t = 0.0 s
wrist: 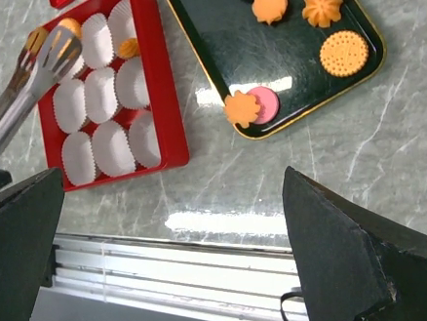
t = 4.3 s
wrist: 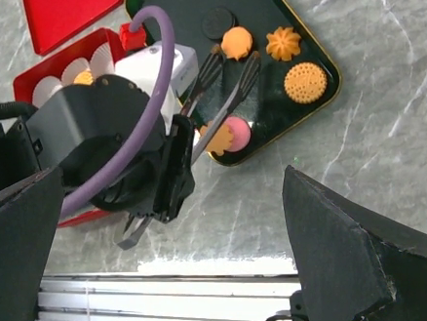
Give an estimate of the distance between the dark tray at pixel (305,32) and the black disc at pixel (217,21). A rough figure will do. 12cm
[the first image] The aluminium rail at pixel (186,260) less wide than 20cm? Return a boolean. True
